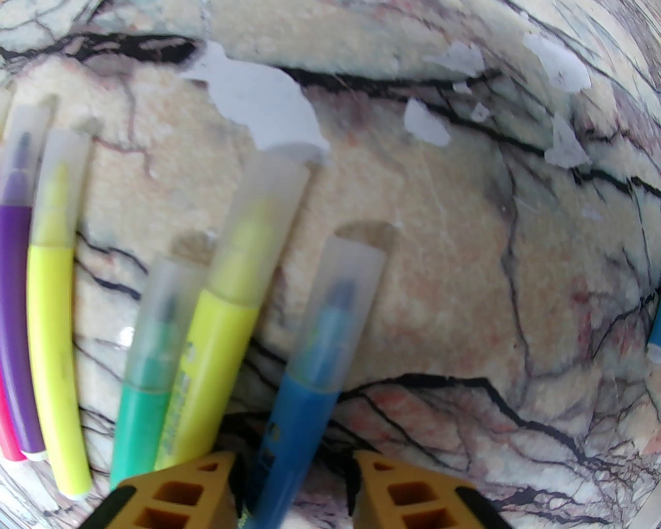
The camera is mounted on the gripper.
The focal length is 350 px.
gripper-frame up/down to the blue pen at 294,439 ... 0.010 meters up
the blue pen at 294,439 left/right from fingers ... 0.003 meters left
the blue pen at 294,439 z-depth ... 0.079 meters
